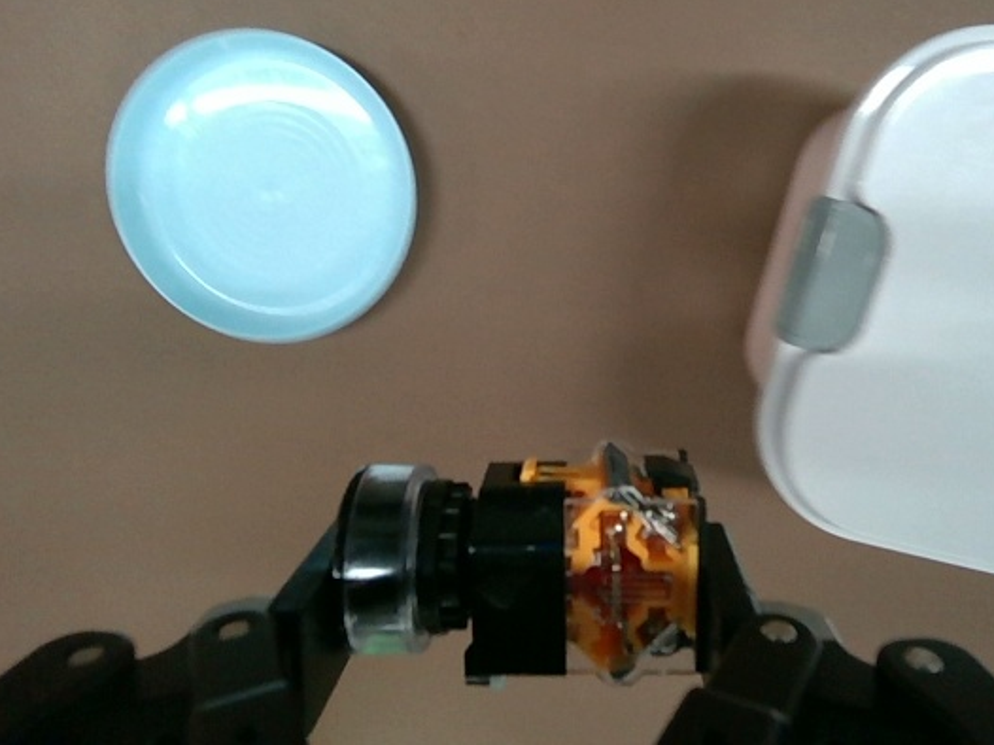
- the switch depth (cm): 13
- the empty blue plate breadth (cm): 19
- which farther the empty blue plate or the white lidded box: empty blue plate
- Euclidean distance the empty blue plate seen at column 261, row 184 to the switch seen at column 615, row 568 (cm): 39
